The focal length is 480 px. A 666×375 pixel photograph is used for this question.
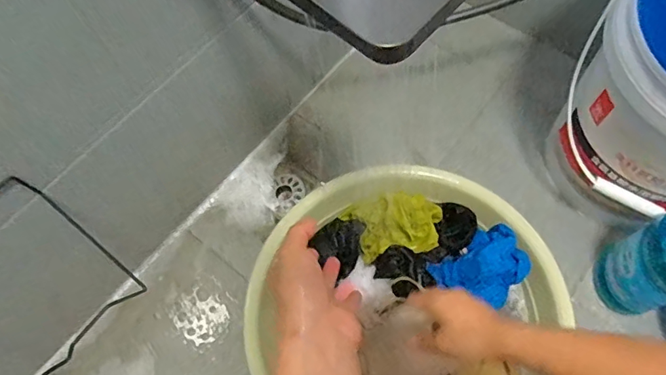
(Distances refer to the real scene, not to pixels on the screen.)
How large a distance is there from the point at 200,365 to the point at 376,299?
29.2 centimetres

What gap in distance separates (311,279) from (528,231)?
0.408 meters

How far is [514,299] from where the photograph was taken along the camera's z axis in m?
0.655

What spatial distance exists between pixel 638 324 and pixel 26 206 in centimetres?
83.5

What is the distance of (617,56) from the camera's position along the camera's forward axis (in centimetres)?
55.1

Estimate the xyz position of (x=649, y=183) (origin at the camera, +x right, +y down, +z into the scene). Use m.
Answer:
(0.420, -0.005, 0.632)

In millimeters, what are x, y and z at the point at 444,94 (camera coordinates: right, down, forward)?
(210, -176, 898)

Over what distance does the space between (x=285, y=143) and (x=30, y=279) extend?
44.6 cm

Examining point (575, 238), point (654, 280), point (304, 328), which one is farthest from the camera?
point (575, 238)

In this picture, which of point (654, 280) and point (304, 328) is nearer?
point (304, 328)

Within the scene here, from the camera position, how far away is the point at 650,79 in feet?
1.697

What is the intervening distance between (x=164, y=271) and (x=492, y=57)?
70.8cm

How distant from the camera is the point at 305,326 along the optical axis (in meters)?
0.298

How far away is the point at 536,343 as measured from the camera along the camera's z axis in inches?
16.32

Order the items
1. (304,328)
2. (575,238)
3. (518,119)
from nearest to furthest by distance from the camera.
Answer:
1. (304,328)
2. (575,238)
3. (518,119)

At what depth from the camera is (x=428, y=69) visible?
0.908 m

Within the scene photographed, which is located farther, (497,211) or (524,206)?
(524,206)

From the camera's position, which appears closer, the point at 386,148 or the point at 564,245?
the point at 564,245

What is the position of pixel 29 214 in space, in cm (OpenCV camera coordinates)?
(-33.7, 3.0, 52.9)

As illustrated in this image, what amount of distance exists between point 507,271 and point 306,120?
44.4cm

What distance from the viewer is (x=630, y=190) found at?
66.7 cm

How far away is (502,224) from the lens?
0.647 meters

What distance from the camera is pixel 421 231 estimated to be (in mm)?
648
